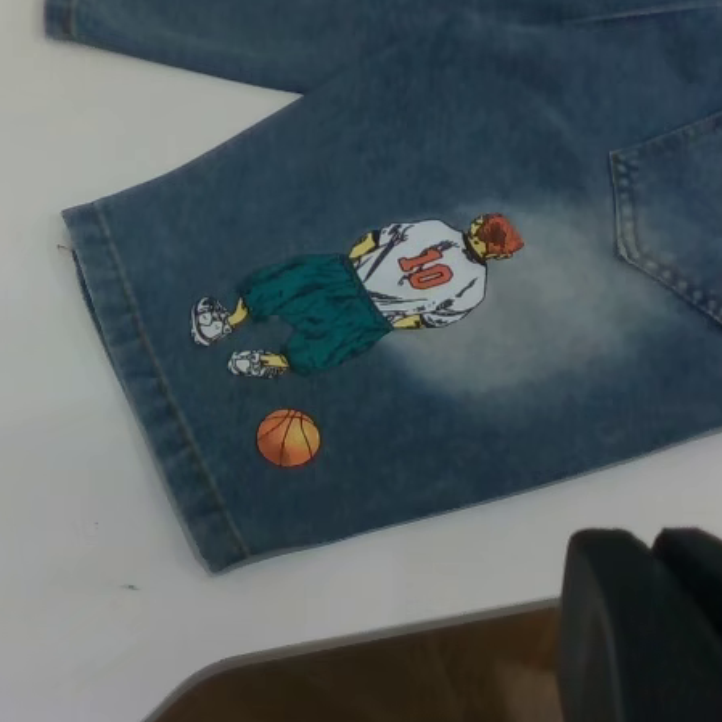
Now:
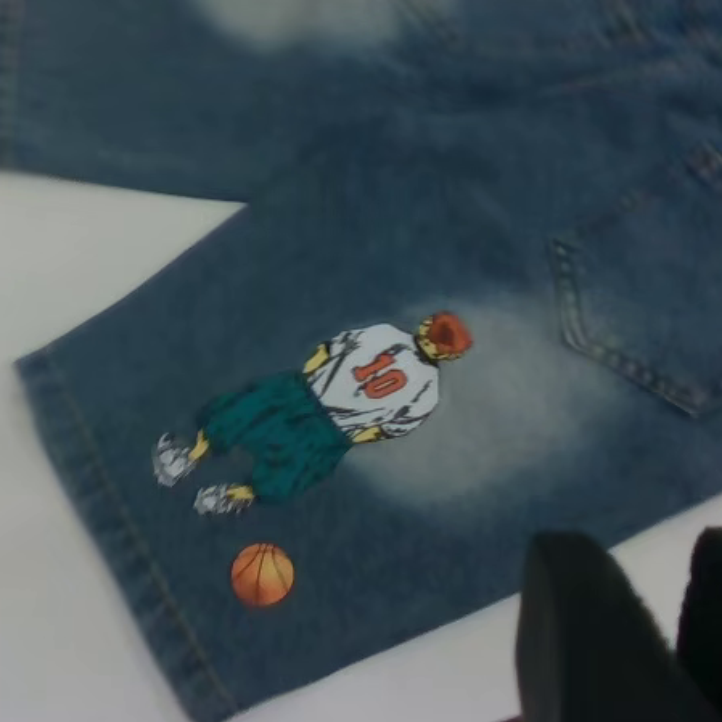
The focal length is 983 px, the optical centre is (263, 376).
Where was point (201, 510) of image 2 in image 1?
[234, 371]
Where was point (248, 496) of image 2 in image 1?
[282, 364]
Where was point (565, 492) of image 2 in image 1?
[602, 398]
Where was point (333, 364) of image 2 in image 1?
[380, 252]
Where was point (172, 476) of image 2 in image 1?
[208, 337]
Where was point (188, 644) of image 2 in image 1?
[208, 492]
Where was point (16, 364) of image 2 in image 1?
[64, 214]
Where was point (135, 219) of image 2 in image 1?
[197, 98]
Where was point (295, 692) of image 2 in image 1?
[309, 555]
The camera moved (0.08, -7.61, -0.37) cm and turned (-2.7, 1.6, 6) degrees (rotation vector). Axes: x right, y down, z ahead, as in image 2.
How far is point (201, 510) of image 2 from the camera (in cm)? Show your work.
Same point in image 1: (234, 371)
Lens distortion: small
With the camera's turn undone = (234, 371) rotated by (2.7, -1.6, -6) degrees = (204, 329)
Shift in y = 329 - 510 = -181 px
Pixels from centre = 329 - 376 = -47 px
Depth = (focal length × move down - pixels from centre × move ahead) / shift = (983 × (-7.61) - (-47) × (-0.37)) / (-181) = (-7480.63 - 17.39) / (-181) = -7498.02 / (-181) = 41.4 cm
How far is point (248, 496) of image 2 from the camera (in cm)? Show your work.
Same point in image 1: (282, 364)
Lens distortion: small
With the camera's turn undone = (282, 364) rotated by (2.7, -1.6, -6) degrees = (251, 317)
Shift in y = 317 - 496 = -179 px
Pixels from centre = 317 - 376 = -59 px
Depth = (focal length × move down - pixels from centre × move ahead) / shift = (983 × (-7.61) - (-59) × (-0.37)) / (-179) = (-7480.63 - 21.83) / (-179) = -7502.46 / (-179) = 41.9 cm
